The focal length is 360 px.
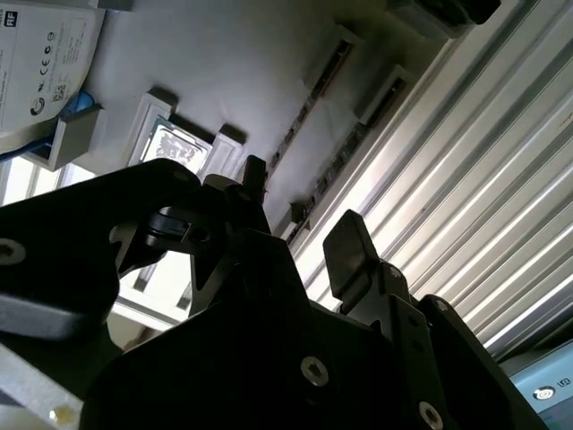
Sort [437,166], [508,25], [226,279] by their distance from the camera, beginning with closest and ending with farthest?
[226,279] < [508,25] < [437,166]

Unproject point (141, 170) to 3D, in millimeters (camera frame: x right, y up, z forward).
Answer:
(-41, 12, 100)

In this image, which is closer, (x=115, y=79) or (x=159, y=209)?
(x=159, y=209)

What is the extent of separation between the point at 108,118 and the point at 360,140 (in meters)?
0.156

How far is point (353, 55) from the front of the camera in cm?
20.0

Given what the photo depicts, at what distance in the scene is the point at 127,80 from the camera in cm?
20.8

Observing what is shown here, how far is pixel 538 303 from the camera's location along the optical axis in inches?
11.79

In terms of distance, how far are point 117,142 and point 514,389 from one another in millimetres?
234

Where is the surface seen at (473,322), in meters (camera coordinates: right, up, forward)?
(0.166, -0.096, 0.311)

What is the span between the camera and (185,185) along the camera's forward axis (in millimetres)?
105

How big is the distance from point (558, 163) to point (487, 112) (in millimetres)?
67

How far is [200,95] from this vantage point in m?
0.212

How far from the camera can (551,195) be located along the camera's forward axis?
0.250m

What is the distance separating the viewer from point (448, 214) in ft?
0.849

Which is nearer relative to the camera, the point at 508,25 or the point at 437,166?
the point at 508,25

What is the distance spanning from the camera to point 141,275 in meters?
0.292

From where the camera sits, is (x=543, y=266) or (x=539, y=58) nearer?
(x=539, y=58)

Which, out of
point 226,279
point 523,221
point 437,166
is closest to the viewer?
point 226,279

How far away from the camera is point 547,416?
1.031ft

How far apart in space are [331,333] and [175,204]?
0.178 feet

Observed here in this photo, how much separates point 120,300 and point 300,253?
0.538 feet

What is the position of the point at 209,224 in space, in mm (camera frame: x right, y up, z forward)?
(-23, -3, 107)

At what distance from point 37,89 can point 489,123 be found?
25.6cm
